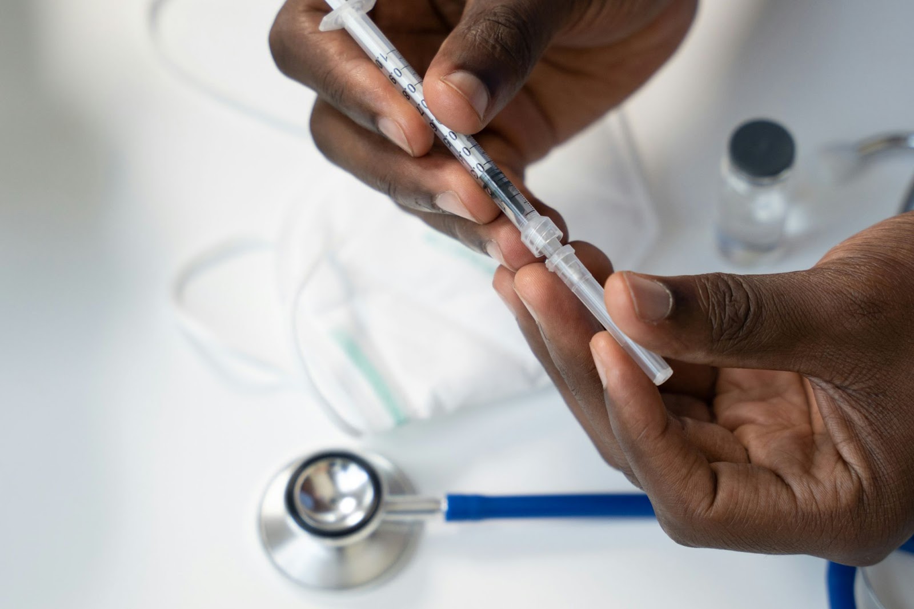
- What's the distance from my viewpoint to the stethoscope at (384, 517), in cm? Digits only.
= 34.7
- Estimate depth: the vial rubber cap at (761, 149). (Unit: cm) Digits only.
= 37.6
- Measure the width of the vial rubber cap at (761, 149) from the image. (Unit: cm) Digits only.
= 2.0
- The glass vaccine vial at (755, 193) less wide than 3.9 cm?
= Yep.
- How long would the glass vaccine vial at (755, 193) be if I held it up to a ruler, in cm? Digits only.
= 4.5
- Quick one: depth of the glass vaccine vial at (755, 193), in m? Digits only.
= 0.382
